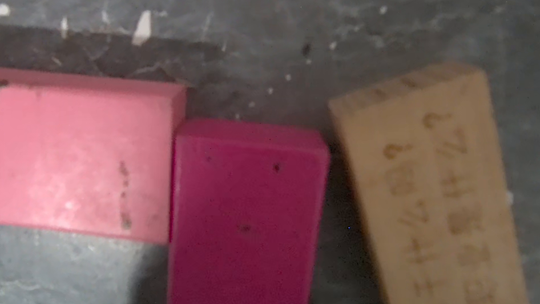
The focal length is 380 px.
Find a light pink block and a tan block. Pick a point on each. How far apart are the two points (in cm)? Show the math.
Light pink block: pixel (25, 150), depth ≈ 7.5 cm
Tan block: pixel (446, 252), depth ≈ 7.2 cm
Difference in the image plane ≈ 8.3 cm
Depth difference = 7.5 − 7.2 = 0.3 cm
Distance = √(difference in the image plane² + depth difference²) = √(8.3² + 0.3²) = 8.3 cm
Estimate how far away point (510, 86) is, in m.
0.077
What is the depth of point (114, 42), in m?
0.084
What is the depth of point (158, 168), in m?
0.073
